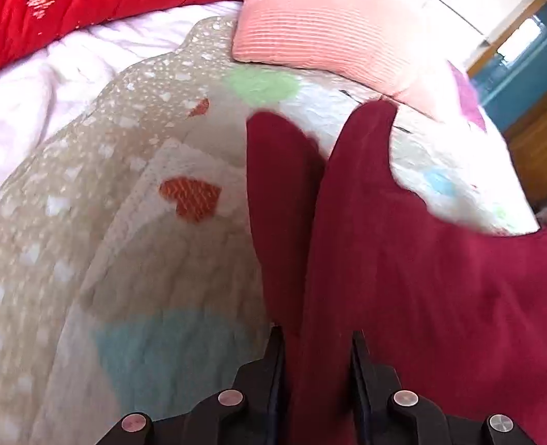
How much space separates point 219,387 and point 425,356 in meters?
0.119

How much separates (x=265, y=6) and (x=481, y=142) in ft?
1.742

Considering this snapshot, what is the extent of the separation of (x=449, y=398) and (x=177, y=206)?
8.48 inches

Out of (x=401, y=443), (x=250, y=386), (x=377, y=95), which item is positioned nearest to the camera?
(x=401, y=443)

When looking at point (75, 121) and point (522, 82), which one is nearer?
point (75, 121)

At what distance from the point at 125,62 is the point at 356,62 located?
0.934ft

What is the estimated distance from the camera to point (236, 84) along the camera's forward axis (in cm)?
31.8

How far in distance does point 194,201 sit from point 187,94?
13.1 cm

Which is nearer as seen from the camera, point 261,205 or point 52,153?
point 261,205

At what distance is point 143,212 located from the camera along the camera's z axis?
199 millimetres

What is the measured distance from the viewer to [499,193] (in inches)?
17.80

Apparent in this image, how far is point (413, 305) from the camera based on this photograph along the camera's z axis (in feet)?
0.564

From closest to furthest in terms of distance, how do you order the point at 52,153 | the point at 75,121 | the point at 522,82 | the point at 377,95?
1. the point at 52,153
2. the point at 75,121
3. the point at 377,95
4. the point at 522,82

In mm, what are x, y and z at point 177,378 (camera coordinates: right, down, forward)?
(-53, 80, 149)

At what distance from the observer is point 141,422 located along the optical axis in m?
0.062

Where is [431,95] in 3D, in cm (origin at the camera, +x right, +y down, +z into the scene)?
(24.3, -21.3, 44.0)

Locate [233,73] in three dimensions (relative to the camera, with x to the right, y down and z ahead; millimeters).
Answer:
(-48, -166, 326)

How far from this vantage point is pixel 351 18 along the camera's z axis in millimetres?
335

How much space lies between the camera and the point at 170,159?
0.233 meters

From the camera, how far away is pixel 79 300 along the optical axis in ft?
0.496

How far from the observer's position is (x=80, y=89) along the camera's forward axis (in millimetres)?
239

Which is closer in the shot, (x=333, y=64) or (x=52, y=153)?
(x=52, y=153)

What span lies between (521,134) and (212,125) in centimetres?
318.2
